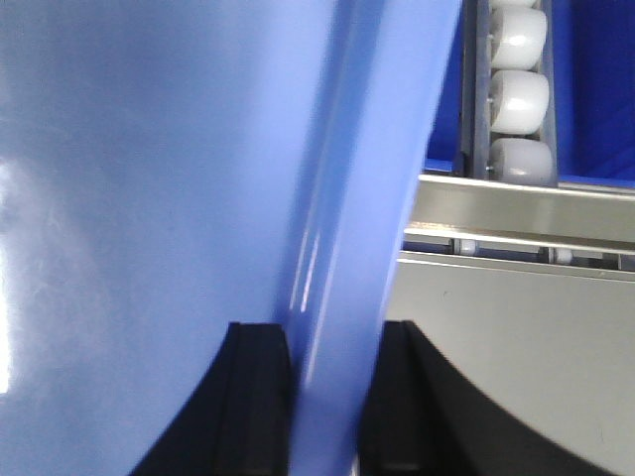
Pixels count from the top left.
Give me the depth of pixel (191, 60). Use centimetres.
Depth: 15.7 cm.

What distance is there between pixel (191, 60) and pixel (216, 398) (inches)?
roughly 4.5 in

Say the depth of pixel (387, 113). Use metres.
The camera is 0.100 m from pixel (387, 113).

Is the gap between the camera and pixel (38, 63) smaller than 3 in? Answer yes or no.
No

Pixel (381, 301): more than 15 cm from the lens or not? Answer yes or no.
No

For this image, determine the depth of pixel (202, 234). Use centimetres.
It's 16.1 cm away.

